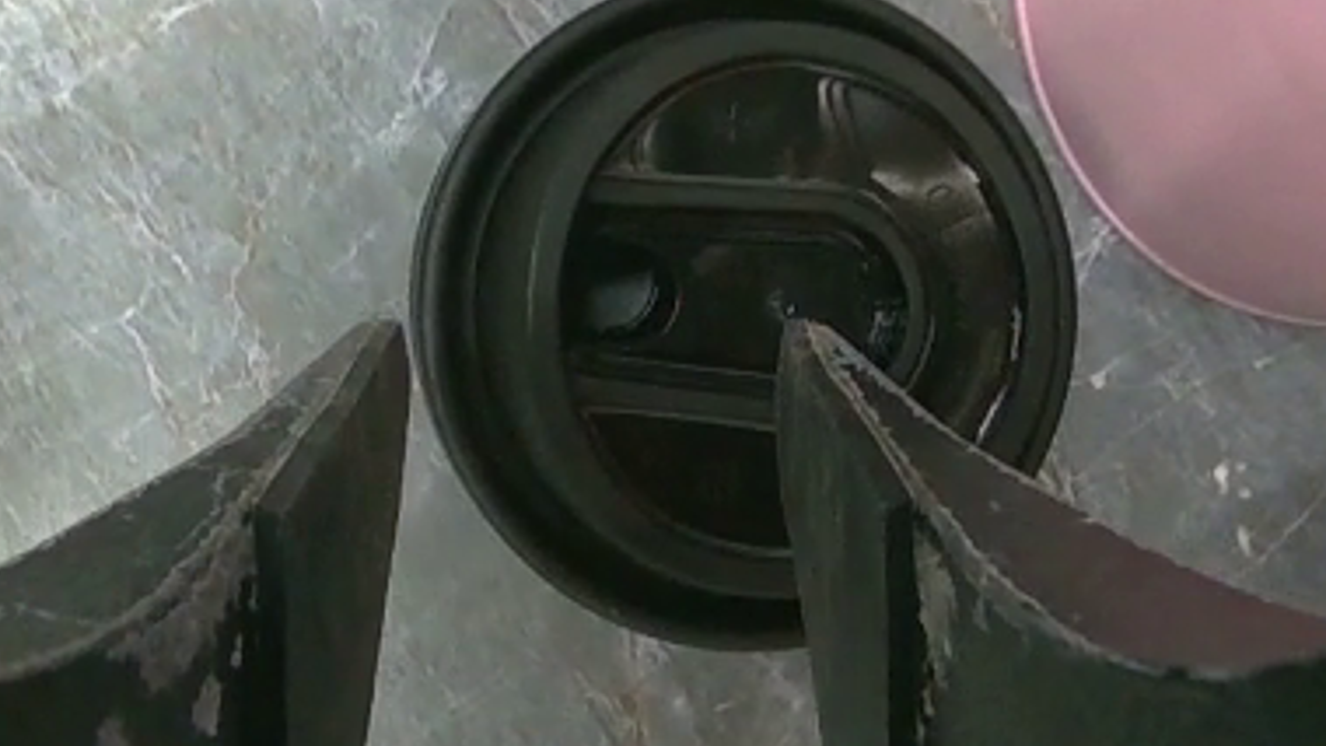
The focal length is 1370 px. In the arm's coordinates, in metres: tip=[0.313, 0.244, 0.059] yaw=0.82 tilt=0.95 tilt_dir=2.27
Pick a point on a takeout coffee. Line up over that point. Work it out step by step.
Takeout coffee: pixel (739, 299)
Going straight down, the gripper lands at: (578, 363)
Error right in the image: about 0.021 m
Error up in the image: about 0.007 m
Image right, in the arm's axes = (cos(yaw), sin(yaw)) = (cos(0.82), sin(0.82)) = (0.682, 0.731)
Image up, in the arm's axes = (-sin(yaw), cos(yaw)) = (-0.731, 0.682)
Move = error right * image right + error up * image up = 0.021 * (0.682, 0.731) + 0.007 * (-0.731, 0.682) = (0.009, 0.020) m
Target = tip + move = (0.313, 0.244) + (0.009, 0.020) = (0.322, 0.264) m
Length of the move = sqrt(0.009^2 + 0.020^2) = 0.022 m
Lined up to begin with (within 0.02 m)? 0.022 >= 0.02, so no
